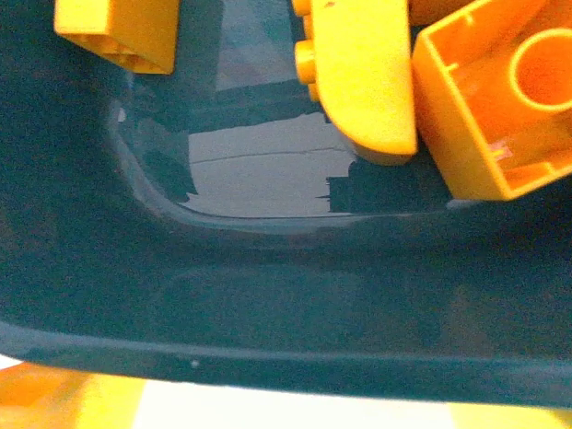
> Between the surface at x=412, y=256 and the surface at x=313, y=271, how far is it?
approx. 26 mm
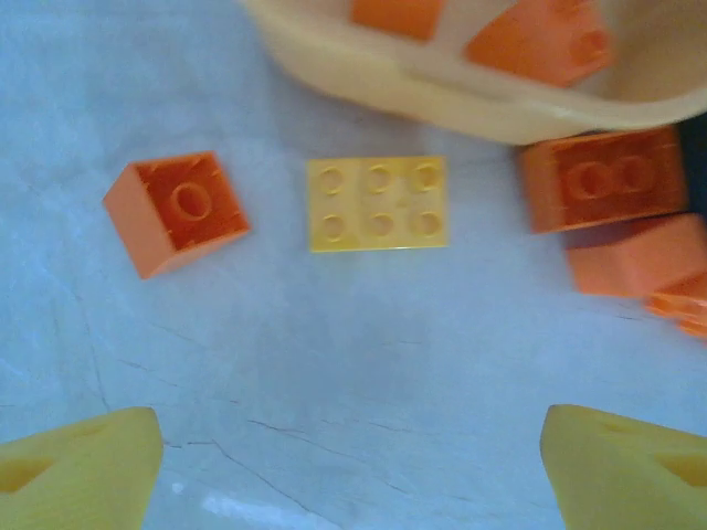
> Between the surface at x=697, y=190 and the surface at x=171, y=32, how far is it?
approx. 196 mm
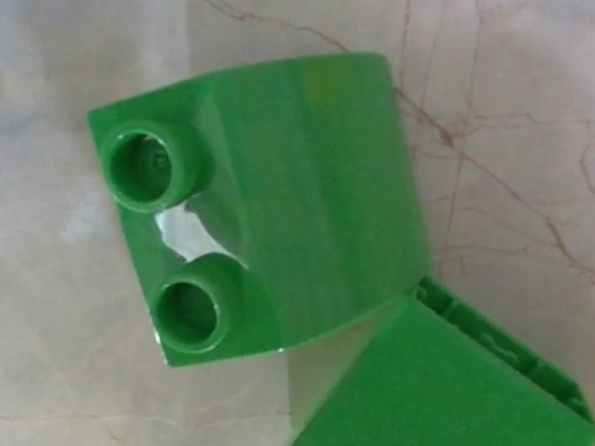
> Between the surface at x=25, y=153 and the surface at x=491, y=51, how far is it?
approx. 78 mm
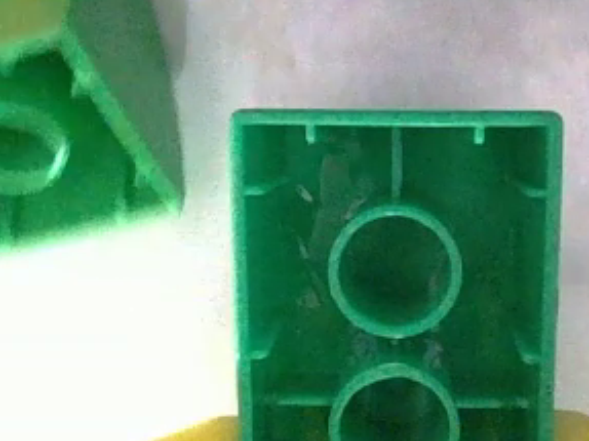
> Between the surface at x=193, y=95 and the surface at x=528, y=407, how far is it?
approx. 61 mm
